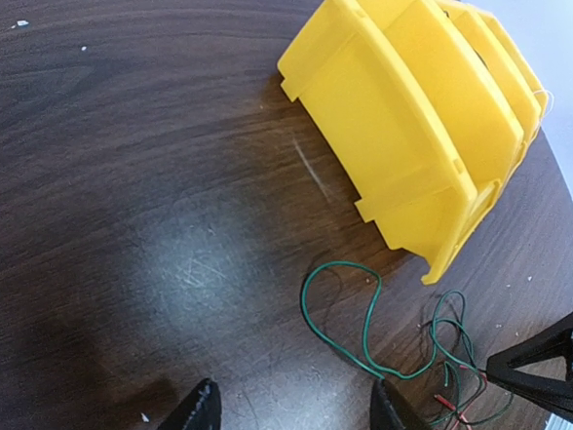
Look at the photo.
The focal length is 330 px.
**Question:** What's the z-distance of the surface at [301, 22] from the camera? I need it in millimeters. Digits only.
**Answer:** 244

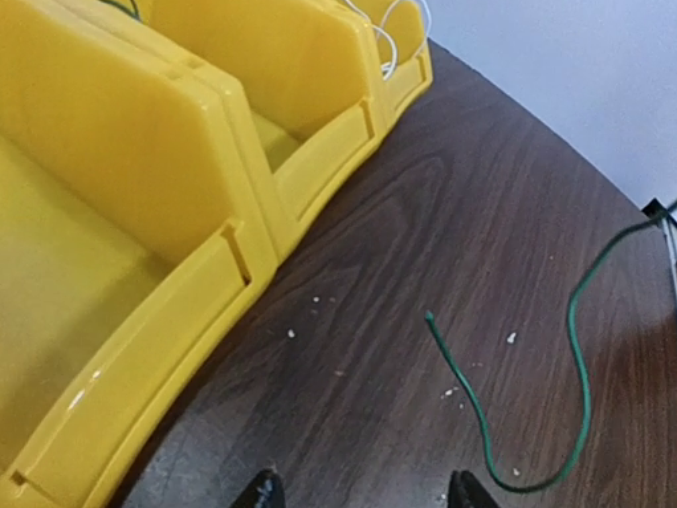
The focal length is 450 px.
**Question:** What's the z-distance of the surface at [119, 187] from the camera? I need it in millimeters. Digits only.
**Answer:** 155

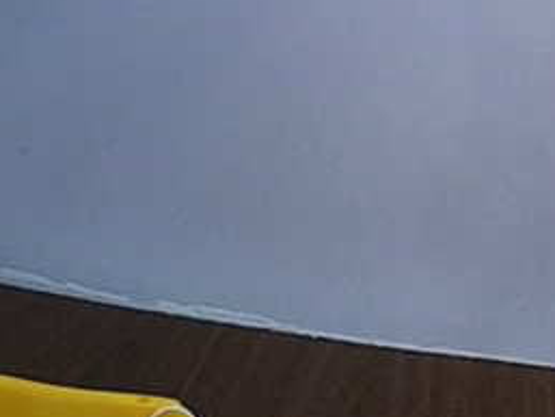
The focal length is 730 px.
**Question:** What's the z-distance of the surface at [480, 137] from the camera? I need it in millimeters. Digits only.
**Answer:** 564

